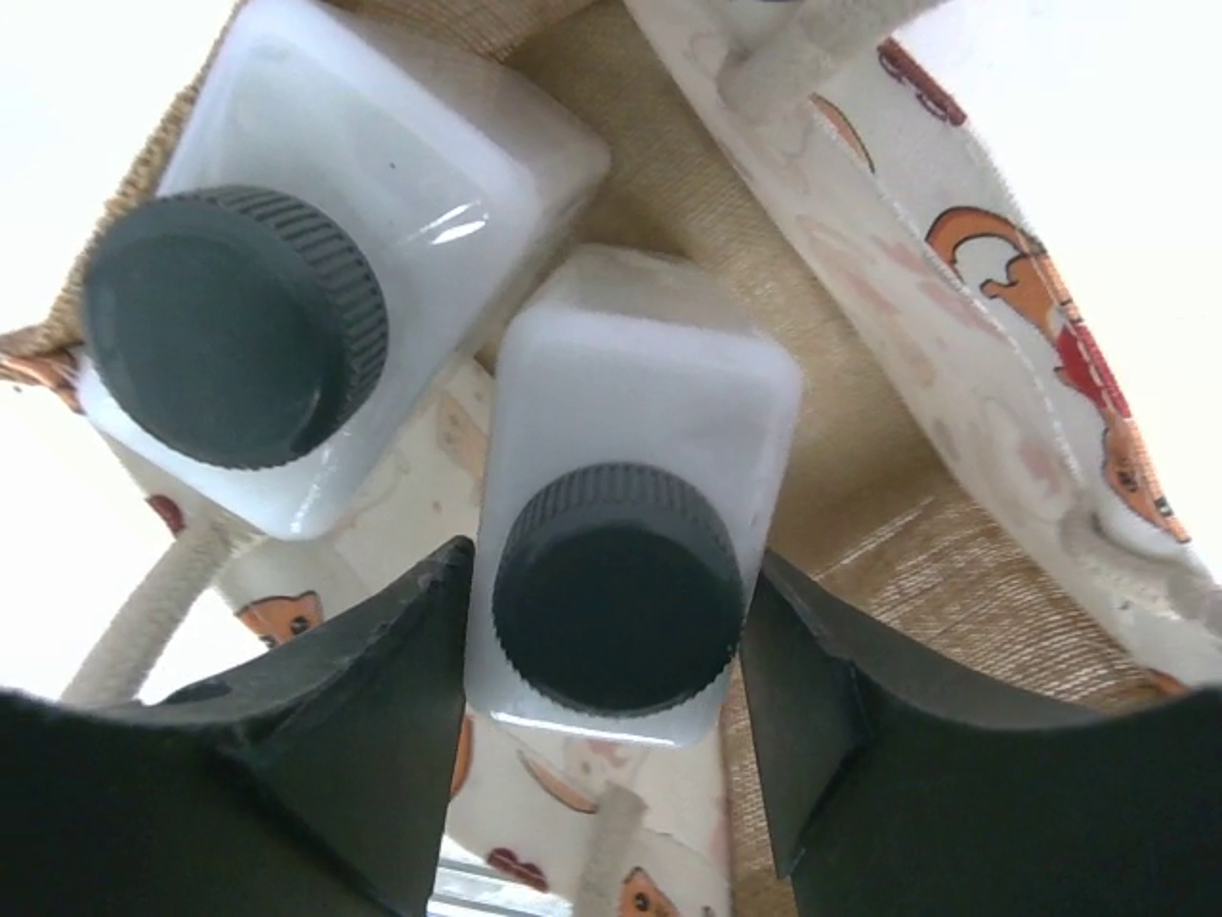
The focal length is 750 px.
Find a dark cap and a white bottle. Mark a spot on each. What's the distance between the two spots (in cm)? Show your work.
Dark cap: pixel (235, 310), depth ≈ 9.0 cm
White bottle: pixel (646, 415), depth ≈ 10.2 cm
Gap across the image ≈ 5.2 cm
Depth gap = 10.2 - 9.0 = 1.2 cm
Distance = √(gap across the image² + depth gap²) = √(5.2² + 1.2²) = 5.3 cm
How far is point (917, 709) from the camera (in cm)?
6.6
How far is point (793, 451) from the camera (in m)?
0.29
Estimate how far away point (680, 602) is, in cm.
9.6
